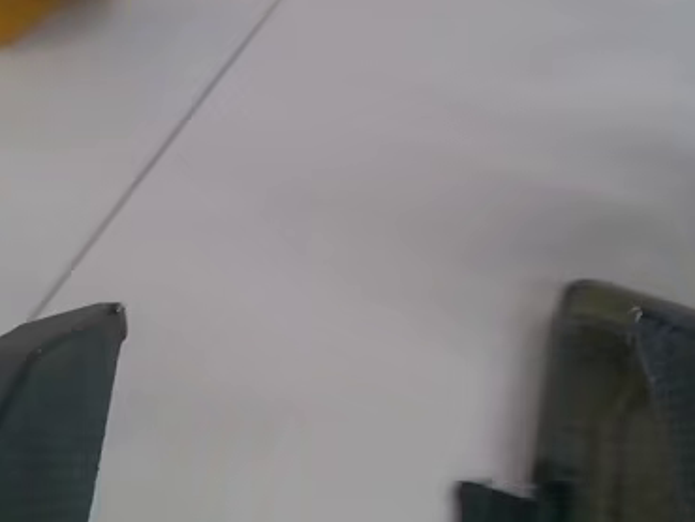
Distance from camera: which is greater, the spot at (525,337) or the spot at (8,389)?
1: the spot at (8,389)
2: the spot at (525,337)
2
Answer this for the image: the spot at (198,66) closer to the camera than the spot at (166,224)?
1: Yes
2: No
2
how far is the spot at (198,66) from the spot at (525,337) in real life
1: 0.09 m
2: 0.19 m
2
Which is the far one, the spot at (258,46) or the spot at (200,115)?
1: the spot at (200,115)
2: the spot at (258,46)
2
